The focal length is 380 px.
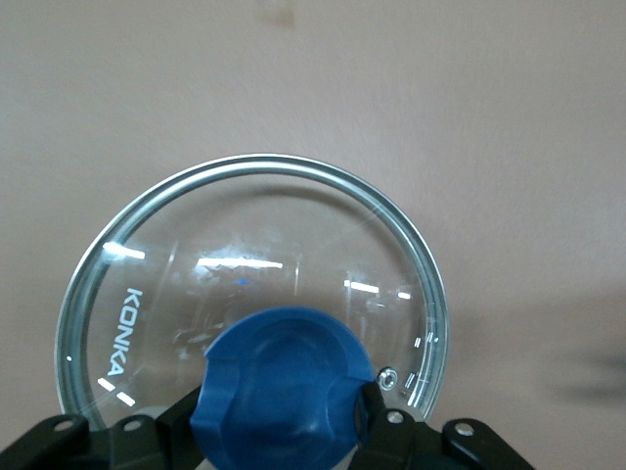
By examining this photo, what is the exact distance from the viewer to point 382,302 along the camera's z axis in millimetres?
177

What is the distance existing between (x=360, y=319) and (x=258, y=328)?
71mm

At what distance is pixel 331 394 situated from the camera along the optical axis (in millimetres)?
120

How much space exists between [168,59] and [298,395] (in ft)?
0.60

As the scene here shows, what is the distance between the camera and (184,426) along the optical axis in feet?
0.37

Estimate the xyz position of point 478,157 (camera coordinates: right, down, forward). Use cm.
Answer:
(9.1, -4.6, 21.0)

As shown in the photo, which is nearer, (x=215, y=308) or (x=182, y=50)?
(x=215, y=308)

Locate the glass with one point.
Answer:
(255, 246)

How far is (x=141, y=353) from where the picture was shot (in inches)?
6.65

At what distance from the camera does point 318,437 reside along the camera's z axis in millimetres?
114

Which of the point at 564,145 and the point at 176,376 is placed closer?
the point at 176,376

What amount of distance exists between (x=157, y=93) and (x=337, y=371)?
16.9 centimetres

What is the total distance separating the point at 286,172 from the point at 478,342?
5.57 inches

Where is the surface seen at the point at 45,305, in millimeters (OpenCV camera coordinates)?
(-141, 35, 196)

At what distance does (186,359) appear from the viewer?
0.17 metres

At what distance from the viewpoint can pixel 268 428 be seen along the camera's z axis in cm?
11.3

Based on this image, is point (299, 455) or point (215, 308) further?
point (215, 308)

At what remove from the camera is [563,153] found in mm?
213
